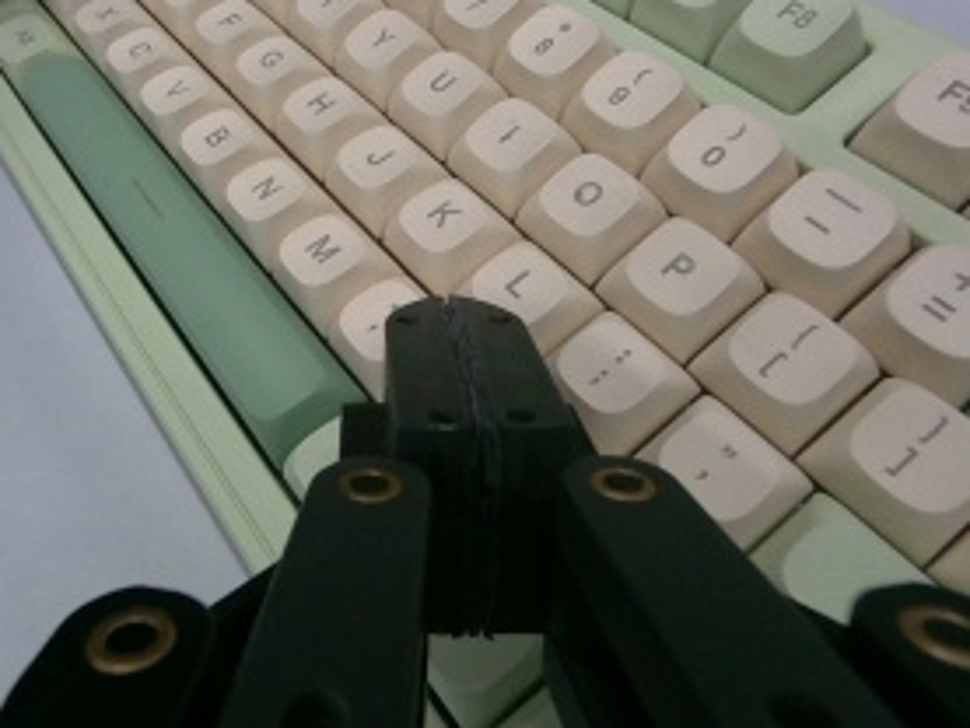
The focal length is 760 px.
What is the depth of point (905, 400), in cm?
9.6
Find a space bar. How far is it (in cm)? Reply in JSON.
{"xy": [285, 386], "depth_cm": 11.9}
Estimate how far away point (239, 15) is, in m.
0.168
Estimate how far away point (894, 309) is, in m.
0.100
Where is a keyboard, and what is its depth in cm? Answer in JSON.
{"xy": [348, 103], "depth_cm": 14.6}
